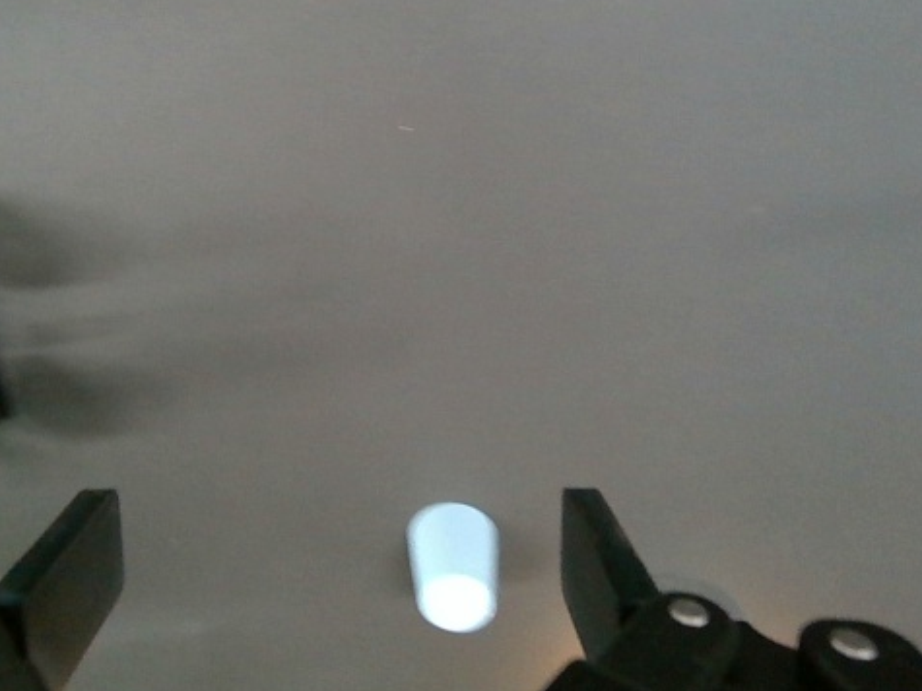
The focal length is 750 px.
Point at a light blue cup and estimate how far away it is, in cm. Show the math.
Pixel: (451, 567)
Opposite edges: (452, 503), (452, 631)
Span in the image = 631 − 503 = 128 px
True span ≈ 10.5 cm
Depth = focal length × true span / span in the image = 750 × 10.5 / 128 = 61.5 cm
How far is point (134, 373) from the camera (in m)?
0.640
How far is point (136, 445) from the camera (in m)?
0.663
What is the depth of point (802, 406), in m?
0.632
